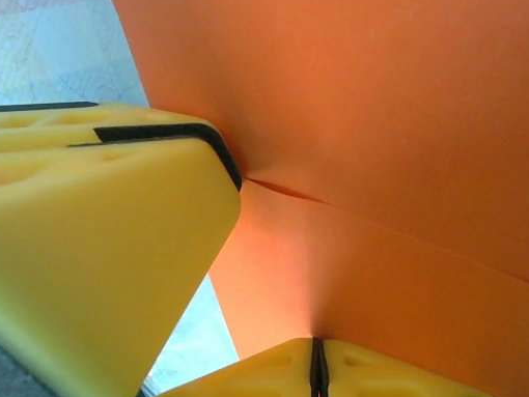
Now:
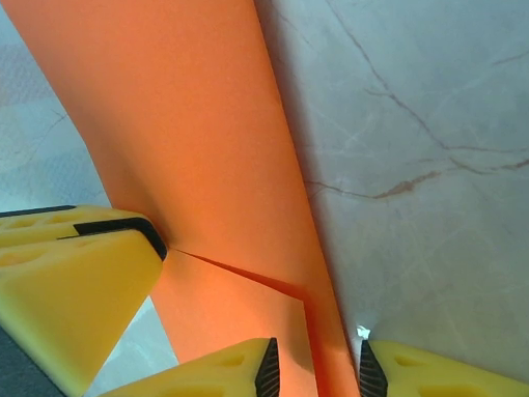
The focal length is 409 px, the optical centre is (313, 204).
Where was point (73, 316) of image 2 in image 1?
[91, 293]
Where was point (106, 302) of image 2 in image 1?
[148, 266]
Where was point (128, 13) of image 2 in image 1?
out of view
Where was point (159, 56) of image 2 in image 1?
out of view
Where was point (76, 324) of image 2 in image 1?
[97, 308]
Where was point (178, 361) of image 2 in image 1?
[227, 327]
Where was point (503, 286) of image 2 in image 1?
out of view
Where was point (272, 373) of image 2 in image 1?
on the gripper
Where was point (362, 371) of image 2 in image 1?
on the gripper
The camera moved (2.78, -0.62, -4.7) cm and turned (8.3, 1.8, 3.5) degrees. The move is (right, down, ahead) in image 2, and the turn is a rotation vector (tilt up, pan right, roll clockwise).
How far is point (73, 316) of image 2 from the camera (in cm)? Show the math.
In image 1: (91, 293)
Lens distortion: small
Without the rotation = (91, 293) rotated by (-8.3, -1.8, -3.5) degrees = (71, 375)
Disparity in y = 375 - 316 = 59 px
Pixels from centre = 375 - 204 = 171 px
Depth = (focal length · move down - pixels from centre · move ahead) / disparity = (409 · (-0.62) - 171 · (-4.7)) / 59 = (-253.58 - (-803.7)) / 59 = 550.12 / 59 = 9.3 cm
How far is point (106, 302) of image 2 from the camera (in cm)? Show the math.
In image 1: (148, 266)
Lens distortion: small
Without the rotation = (148, 266) rotated by (-8.3, -1.8, -3.5) degrees = (133, 341)
Disparity in y = 341 - 302 = 39 px
Pixels from centre = 341 - 204 = 137 px
Depth = (focal length · move down - pixels from centre · move ahead) / disparity = (409 · (-0.62) - 137 · (-4.7)) / 39 = (-253.58 - (-643.9)) / 39 = 390.32 / 39 = 10.0 cm
